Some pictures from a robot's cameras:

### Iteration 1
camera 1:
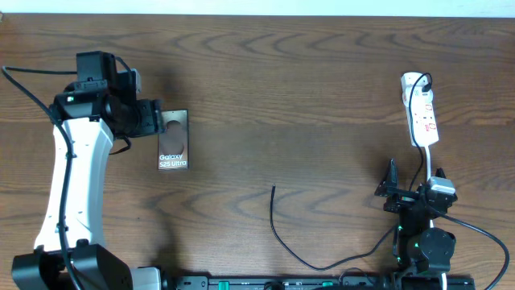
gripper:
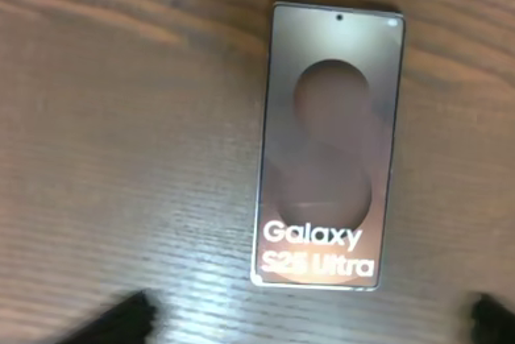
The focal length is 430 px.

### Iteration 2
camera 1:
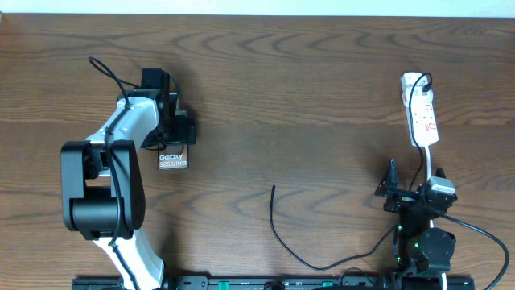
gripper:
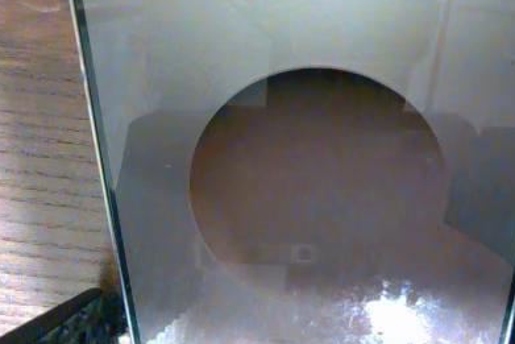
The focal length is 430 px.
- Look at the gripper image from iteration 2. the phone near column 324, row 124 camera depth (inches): 2.8
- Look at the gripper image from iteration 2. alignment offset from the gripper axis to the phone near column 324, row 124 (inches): right 0.1 / up 1.8
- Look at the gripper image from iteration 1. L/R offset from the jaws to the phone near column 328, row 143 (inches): right 0.3
